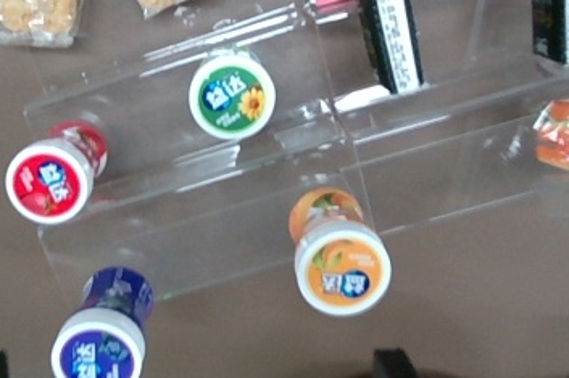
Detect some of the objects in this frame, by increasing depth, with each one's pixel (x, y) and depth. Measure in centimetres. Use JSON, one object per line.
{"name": "small round plastic bottle", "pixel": [342, 266], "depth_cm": 35.7}
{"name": "small round plastic bottle", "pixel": [50, 180], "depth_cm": 40.9}
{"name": "clear plastic tray", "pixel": [155, 147], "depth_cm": 57.6}
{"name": "clear plastic tray", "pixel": [186, 240], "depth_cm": 59.8}

